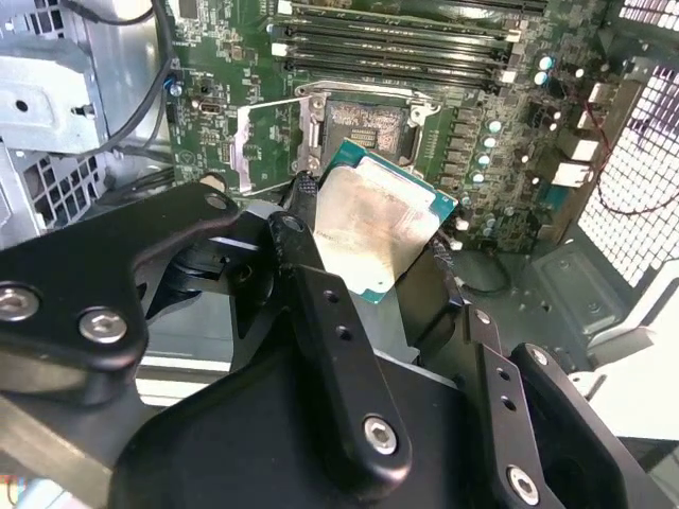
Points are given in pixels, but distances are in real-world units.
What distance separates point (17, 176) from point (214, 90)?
13.2cm

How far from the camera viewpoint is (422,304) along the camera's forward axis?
135mm

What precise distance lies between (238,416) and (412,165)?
28.1 centimetres

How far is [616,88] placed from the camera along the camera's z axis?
0.274 m

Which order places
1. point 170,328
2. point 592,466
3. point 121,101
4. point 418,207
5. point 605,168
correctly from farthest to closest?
point 121,101 > point 605,168 > point 170,328 > point 418,207 > point 592,466

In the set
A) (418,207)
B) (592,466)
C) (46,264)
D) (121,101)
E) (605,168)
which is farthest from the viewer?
(121,101)

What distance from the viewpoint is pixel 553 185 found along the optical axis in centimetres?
32.3

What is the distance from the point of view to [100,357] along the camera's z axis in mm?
56

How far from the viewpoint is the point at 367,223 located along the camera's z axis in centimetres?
14.3

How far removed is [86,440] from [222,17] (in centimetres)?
27.7

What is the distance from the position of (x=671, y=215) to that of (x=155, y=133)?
13.59 inches

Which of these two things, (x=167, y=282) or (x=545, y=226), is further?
(x=545, y=226)

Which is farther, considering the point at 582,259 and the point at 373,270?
the point at 582,259

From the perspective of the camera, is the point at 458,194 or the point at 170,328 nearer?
the point at 170,328

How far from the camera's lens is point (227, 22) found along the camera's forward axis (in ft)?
0.879

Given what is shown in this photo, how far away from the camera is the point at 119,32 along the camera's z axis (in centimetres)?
28.3

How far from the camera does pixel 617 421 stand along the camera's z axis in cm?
26.8

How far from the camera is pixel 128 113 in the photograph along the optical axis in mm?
315

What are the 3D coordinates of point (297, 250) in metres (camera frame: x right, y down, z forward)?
(-0.010, 0.000, 0.101)

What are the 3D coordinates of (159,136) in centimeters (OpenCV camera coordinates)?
(-13.9, -9.1, 32.8)

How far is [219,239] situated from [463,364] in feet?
0.212

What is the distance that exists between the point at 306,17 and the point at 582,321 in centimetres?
25.7

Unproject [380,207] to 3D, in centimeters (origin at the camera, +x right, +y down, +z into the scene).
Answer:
(1.4, -1.5, 13.9)
